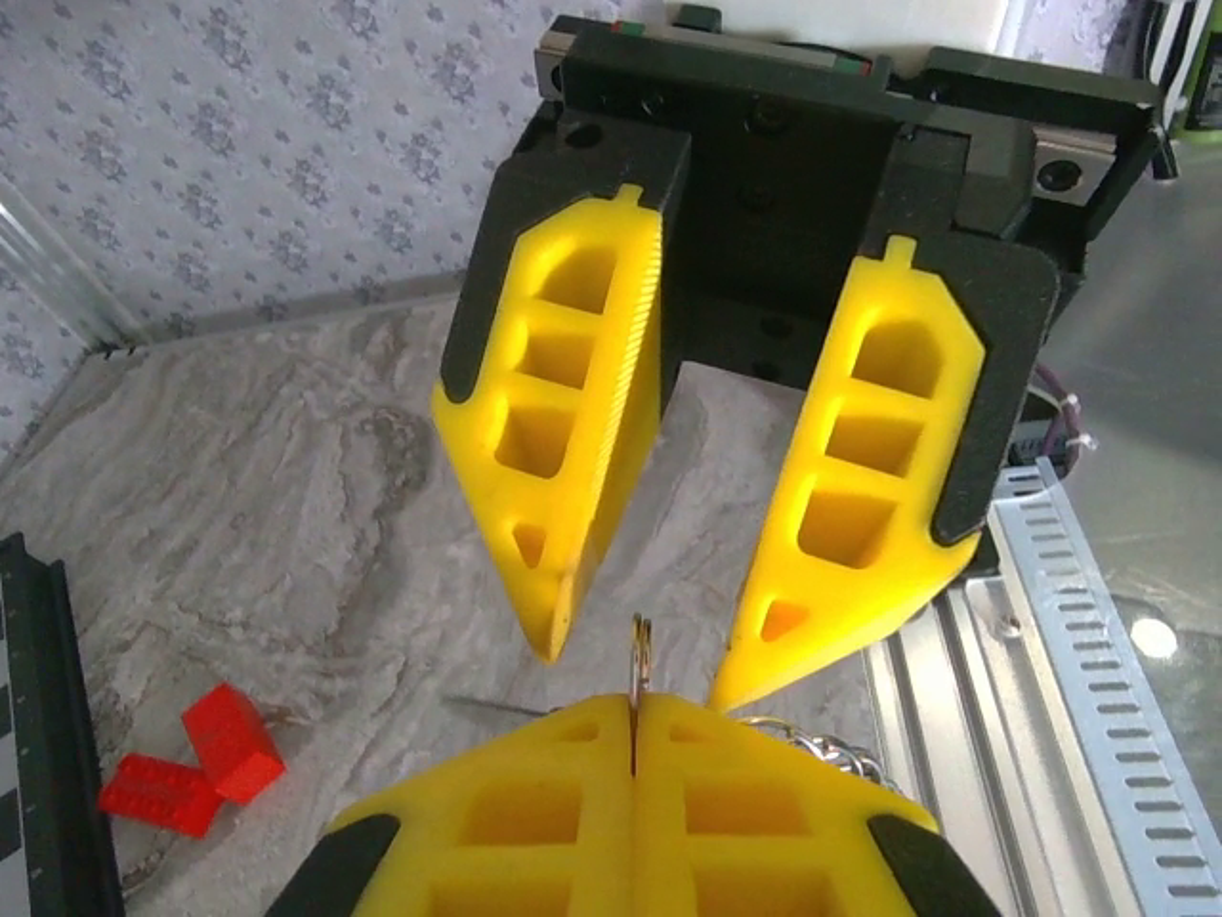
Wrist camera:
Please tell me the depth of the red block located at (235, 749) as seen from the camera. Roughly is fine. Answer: 41 cm
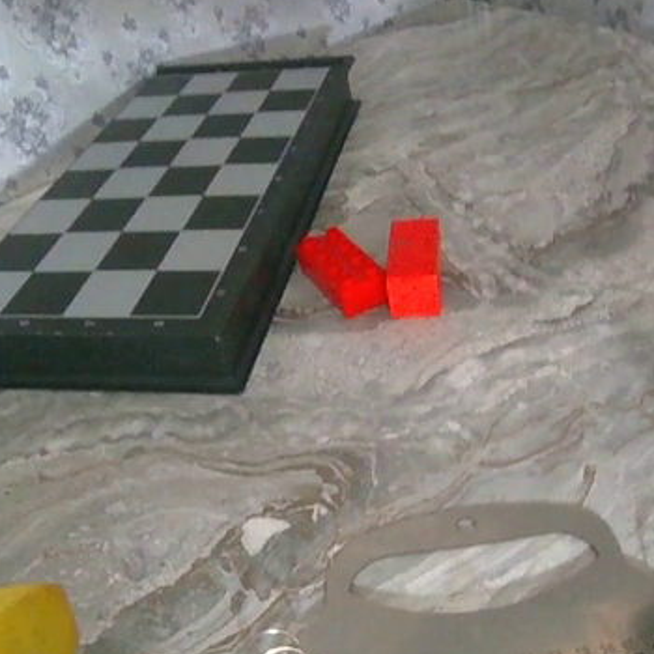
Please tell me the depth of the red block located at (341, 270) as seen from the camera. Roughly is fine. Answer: 43 cm
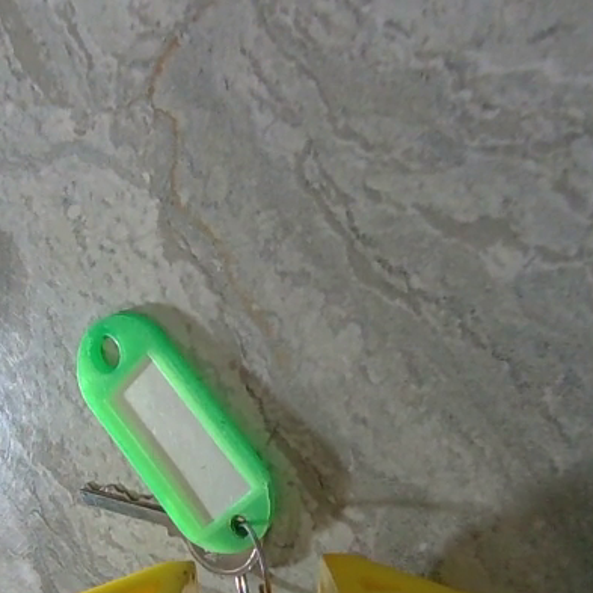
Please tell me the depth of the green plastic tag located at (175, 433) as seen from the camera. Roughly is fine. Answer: 10 cm
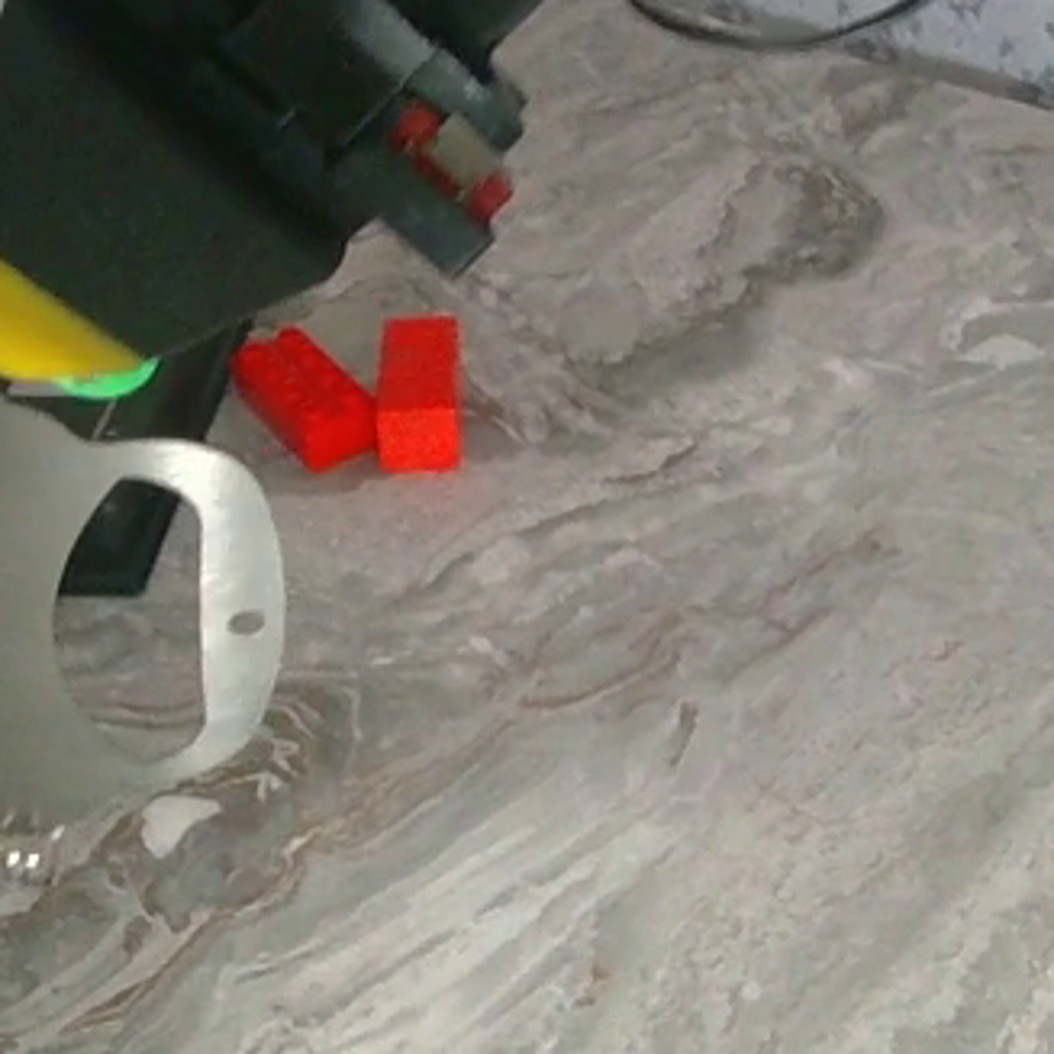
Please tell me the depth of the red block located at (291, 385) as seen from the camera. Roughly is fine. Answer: 48 cm
